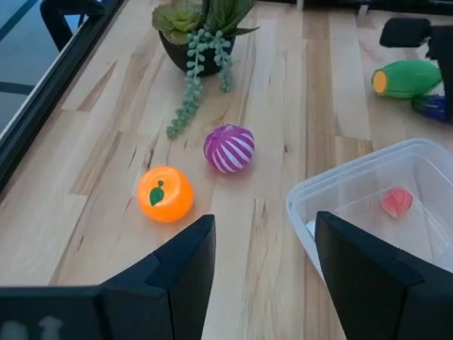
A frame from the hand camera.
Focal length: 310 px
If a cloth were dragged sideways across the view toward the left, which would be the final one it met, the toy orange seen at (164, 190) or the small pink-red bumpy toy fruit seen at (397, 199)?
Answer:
the toy orange
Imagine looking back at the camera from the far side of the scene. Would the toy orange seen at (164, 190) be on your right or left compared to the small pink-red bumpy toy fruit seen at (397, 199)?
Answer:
right
